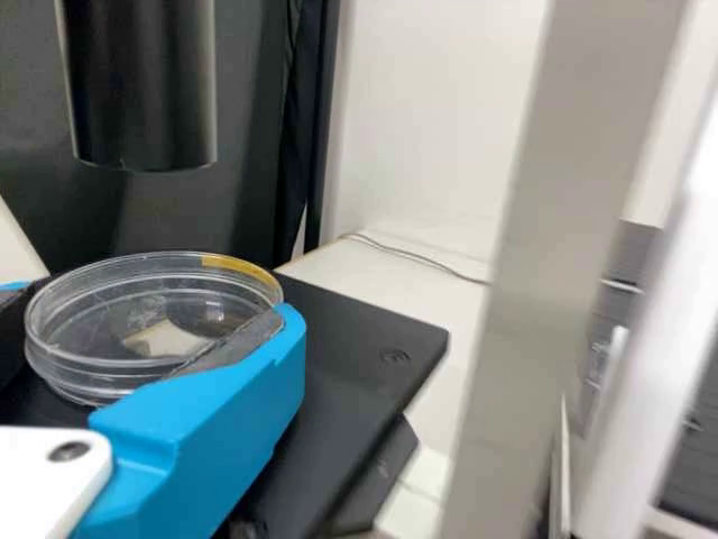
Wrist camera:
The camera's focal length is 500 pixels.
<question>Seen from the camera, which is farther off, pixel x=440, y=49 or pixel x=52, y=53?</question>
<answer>pixel x=440, y=49</answer>
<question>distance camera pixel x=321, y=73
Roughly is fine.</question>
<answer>33 inches</answer>
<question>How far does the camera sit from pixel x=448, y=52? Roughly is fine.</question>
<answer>31 inches</answer>
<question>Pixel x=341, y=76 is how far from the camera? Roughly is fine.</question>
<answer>35 inches</answer>
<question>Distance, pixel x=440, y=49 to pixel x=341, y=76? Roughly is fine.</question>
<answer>7 inches</answer>
